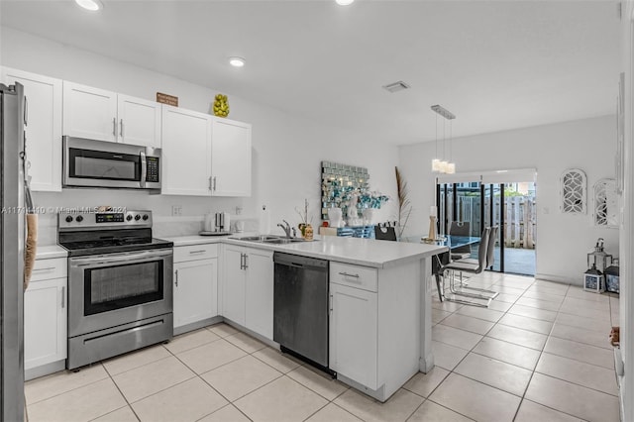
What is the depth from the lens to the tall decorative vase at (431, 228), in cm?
405.9
